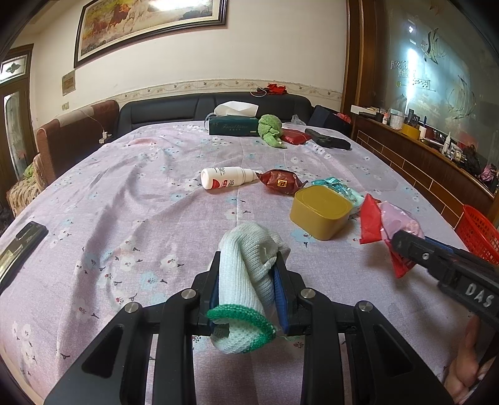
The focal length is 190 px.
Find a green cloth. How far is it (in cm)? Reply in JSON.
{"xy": [269, 127], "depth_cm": 49.3}
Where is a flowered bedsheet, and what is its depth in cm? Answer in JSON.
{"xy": [124, 202], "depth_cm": 23.0}
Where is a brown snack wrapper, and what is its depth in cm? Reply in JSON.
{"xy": [280, 181], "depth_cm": 26.4}
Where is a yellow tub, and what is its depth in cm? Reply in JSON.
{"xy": [321, 212], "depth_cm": 19.5}
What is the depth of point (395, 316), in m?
0.12
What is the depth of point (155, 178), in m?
0.30
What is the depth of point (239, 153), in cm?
40.7
